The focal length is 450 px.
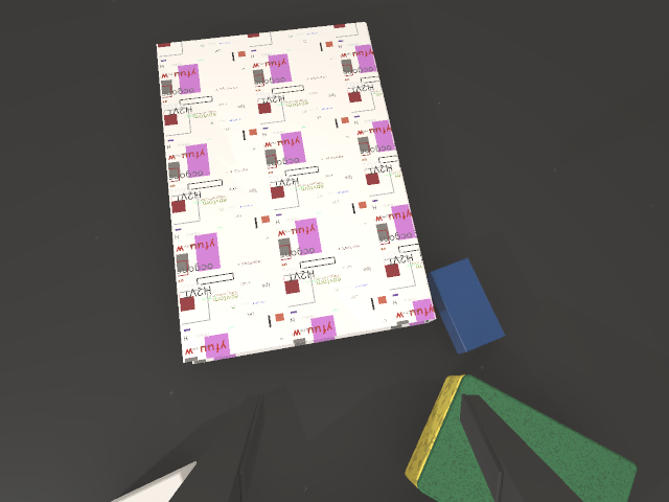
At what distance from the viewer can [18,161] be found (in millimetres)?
276

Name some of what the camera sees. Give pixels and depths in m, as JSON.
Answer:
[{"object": "block", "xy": [463, 306], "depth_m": 0.249}, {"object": "sponge", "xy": [557, 445], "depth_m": 0.214}, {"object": "book", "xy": [285, 194], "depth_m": 0.258}]

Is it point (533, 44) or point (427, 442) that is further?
point (533, 44)

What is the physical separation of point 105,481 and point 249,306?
4.46 inches

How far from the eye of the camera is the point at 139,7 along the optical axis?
0.312 metres

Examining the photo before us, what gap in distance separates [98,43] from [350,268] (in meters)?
0.228

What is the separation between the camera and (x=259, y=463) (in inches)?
9.29

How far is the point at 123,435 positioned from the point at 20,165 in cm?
17.3

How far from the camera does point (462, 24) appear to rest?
0.322 metres

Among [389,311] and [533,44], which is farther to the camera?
[533,44]

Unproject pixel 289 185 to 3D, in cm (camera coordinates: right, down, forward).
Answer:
(-2.6, -3.7, 25.9)

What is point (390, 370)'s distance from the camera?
253mm

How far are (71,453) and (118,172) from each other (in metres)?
0.158

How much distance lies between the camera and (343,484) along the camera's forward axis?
0.772ft

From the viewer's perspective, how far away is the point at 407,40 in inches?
12.42

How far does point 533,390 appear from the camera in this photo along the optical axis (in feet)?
0.832

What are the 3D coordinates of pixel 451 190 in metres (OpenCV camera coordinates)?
(0.073, -0.038, 0.285)

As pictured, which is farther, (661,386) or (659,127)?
(659,127)
